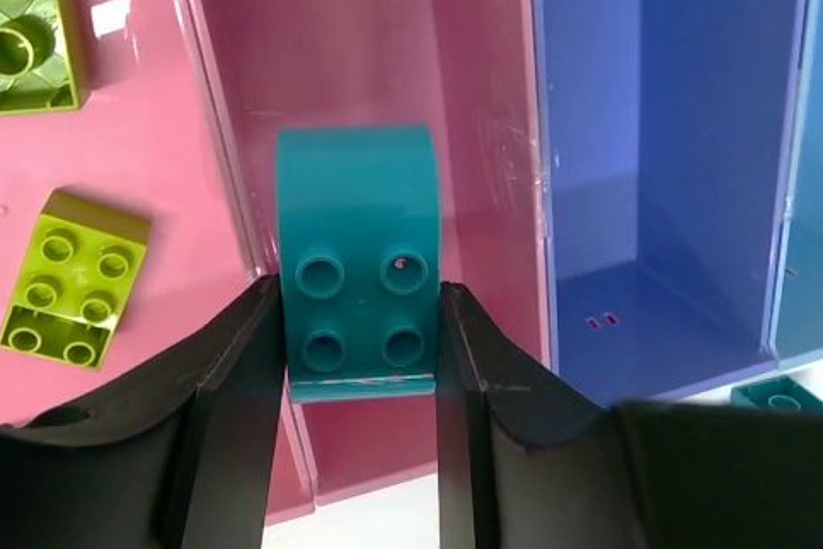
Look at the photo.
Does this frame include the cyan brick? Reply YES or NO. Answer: YES
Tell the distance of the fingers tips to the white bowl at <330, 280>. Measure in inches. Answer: I can't answer that: there isn't a white bowl in the photo.
